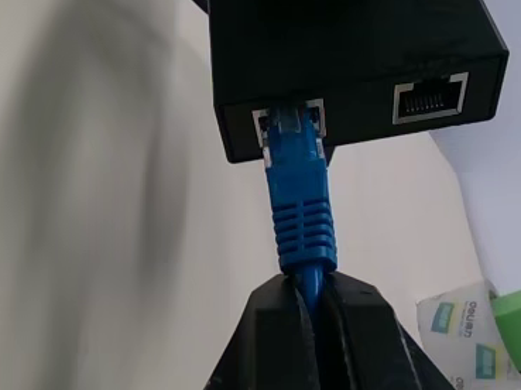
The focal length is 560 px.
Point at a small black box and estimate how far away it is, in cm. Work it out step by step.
Position in the image: (386, 36)
Edge pixels: (212, 66), (489, 17)
Size in pixels = sqrt((489 - 212)^2 + (66 - 17)^2) = 281 px
Actual size: about 6.3 cm
Depth = focal length * actual size / size in pixels = 560 * 6.3 / 281 = 12.6 cm
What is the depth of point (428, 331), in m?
0.428
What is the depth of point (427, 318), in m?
0.437
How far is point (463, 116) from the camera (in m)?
0.133
